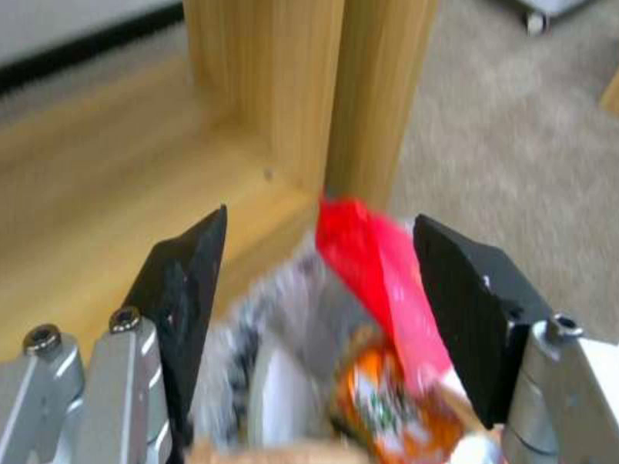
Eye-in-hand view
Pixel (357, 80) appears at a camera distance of 58 centimeters.
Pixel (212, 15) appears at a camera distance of 65 centimeters.
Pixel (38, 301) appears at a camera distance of 44 centimeters.
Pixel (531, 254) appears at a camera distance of 71 centimeters.
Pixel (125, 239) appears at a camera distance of 49 centimeters.
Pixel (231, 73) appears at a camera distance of 66 centimeters.
